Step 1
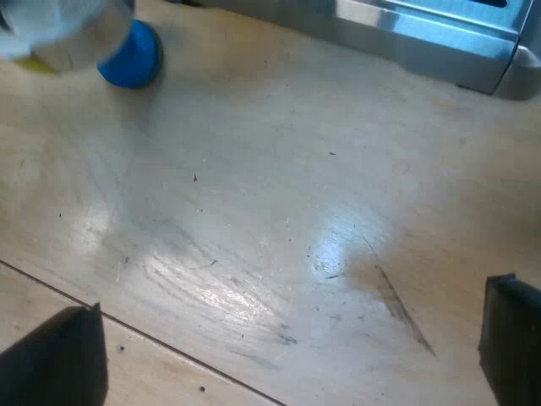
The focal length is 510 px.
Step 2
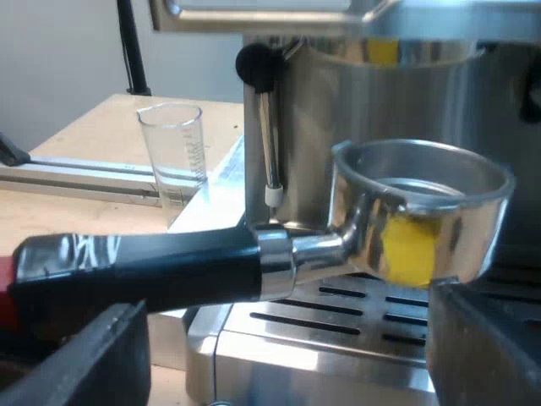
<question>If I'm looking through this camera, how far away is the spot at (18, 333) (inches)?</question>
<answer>5.7 inches.</answer>
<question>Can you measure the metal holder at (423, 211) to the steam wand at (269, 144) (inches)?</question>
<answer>8.2 inches.</answer>
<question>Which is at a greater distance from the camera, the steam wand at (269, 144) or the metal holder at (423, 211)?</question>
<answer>The steam wand.</answer>
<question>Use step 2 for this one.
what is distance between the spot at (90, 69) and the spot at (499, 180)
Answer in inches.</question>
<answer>43.9 inches.</answer>
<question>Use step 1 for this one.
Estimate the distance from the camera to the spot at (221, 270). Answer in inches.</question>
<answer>14.8 inches.</answer>
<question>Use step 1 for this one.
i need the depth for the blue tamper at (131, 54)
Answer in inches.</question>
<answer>14.6 inches.</answer>
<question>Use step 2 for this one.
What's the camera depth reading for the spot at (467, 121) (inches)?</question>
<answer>12.5 inches.</answer>
